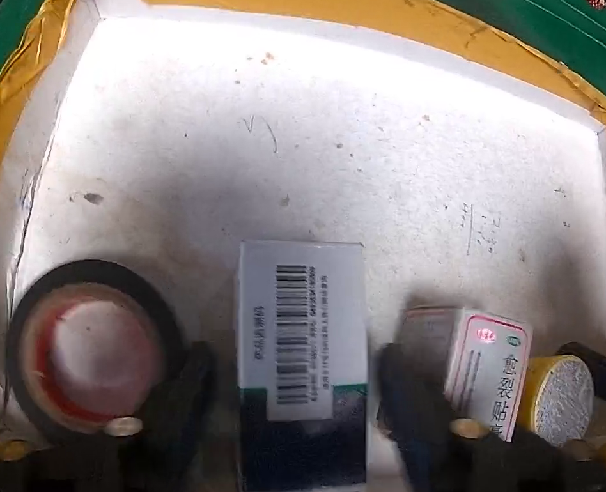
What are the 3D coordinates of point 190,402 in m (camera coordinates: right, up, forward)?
(-0.027, -0.037, 0.085)

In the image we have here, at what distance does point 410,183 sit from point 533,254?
7.0 centimetres

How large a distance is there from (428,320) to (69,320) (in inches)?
4.51

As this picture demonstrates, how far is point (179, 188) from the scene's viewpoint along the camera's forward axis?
13.5cm

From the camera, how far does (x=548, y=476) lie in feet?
0.202

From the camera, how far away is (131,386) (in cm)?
10.5

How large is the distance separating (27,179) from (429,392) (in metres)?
0.148

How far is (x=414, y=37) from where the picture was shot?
15.0cm

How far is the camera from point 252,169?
0.465 feet

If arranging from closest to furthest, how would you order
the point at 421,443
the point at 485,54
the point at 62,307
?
the point at 421,443, the point at 62,307, the point at 485,54

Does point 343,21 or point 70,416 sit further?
point 343,21

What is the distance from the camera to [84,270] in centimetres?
10.7

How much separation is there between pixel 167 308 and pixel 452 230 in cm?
11.2

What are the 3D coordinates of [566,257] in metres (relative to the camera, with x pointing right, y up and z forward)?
(0.130, -0.006, 0.162)

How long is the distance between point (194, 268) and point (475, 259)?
11.1 cm

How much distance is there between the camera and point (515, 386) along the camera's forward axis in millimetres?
107

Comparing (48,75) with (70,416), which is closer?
(70,416)

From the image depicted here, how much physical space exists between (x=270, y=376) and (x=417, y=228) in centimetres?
8.6

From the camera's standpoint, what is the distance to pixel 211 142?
14.1 cm

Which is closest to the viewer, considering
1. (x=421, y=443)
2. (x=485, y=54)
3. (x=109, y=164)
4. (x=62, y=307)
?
(x=421, y=443)

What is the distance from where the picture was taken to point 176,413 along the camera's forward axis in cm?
8.1

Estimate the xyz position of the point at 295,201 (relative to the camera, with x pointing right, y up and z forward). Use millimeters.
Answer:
(-3, 16, 142)

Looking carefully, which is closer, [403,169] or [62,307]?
[62,307]
